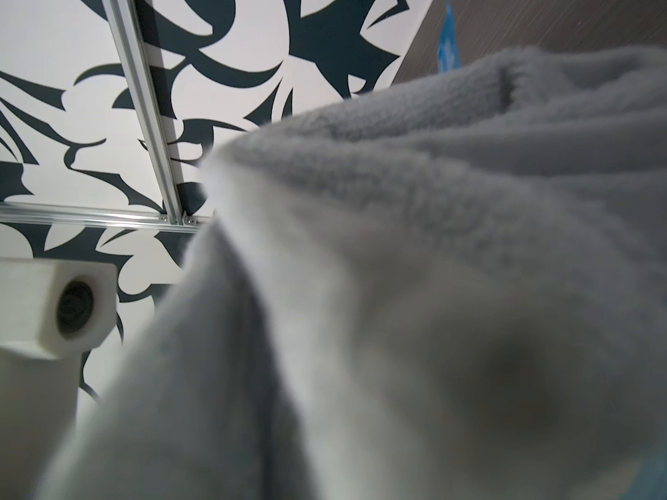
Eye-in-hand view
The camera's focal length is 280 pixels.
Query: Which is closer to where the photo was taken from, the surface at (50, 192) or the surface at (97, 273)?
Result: the surface at (97, 273)
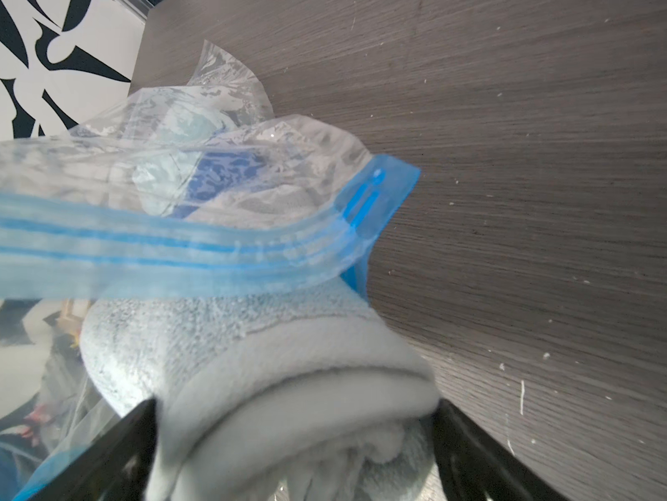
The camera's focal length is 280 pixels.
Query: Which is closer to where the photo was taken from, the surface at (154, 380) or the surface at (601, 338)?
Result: the surface at (154, 380)
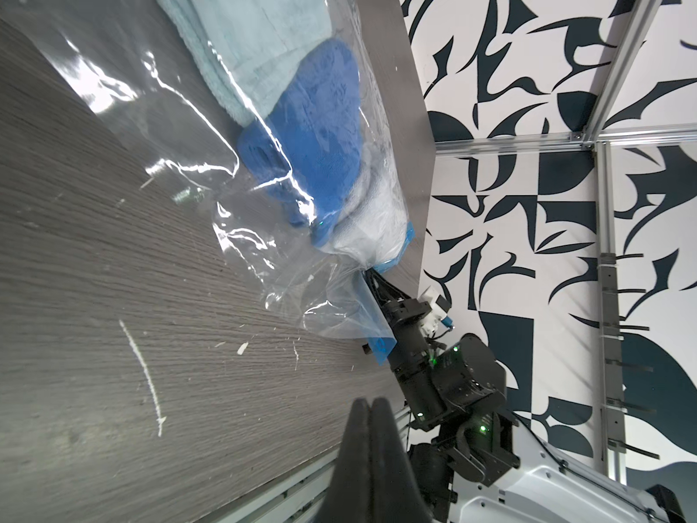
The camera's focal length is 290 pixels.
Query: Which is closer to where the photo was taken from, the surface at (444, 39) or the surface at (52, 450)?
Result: the surface at (52, 450)
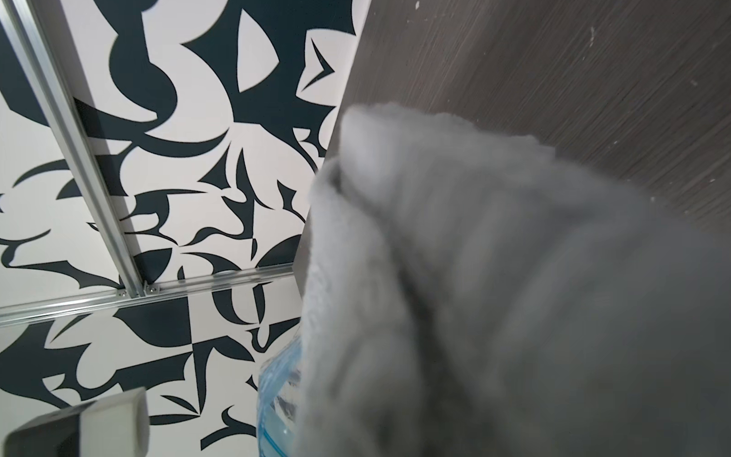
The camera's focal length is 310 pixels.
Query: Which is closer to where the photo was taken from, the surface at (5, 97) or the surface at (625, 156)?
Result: the surface at (625, 156)
